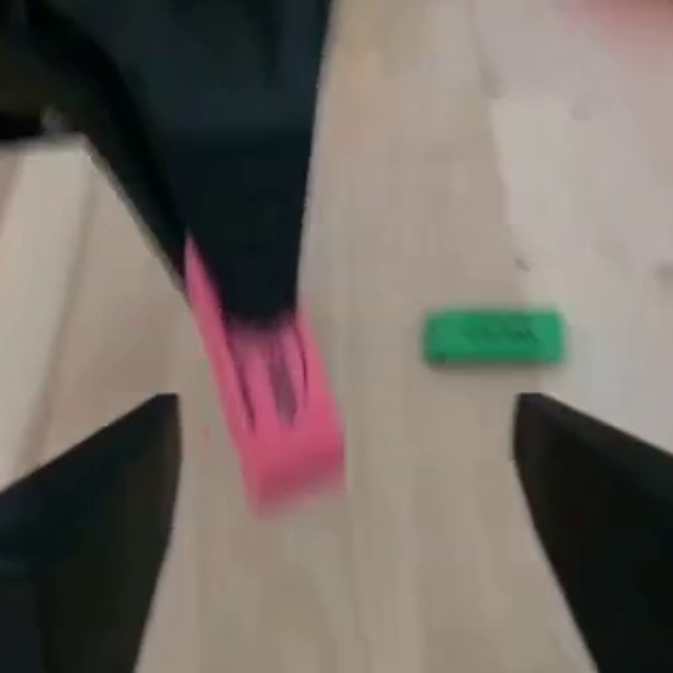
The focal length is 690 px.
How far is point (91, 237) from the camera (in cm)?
31.7
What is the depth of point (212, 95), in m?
0.115
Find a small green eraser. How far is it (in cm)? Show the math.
Pixel: (494, 334)
Endpoints: (422, 336), (562, 336)
Apparent size = 562 - 422 = 140 px
True size: about 4.8 cm
Depth = focal length * true size / apparent size = 690 * 4.8 / 140 = 23.7 cm
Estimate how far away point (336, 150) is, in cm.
31.5
